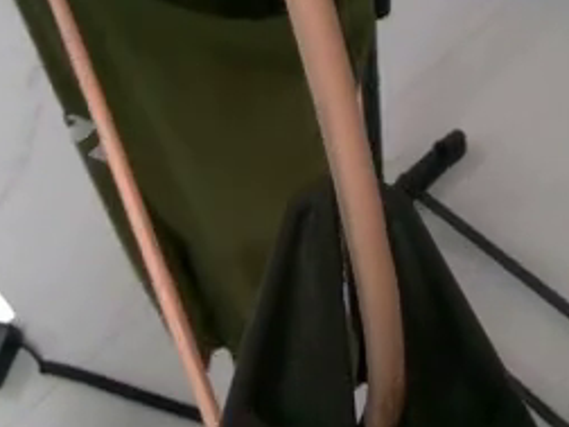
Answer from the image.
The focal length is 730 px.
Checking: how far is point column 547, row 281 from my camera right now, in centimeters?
112.6
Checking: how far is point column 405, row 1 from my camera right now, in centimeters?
142.6
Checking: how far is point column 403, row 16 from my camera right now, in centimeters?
140.8
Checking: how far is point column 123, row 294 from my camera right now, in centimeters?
120.0
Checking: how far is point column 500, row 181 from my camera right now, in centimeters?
121.6
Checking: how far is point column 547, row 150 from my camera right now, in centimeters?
123.1
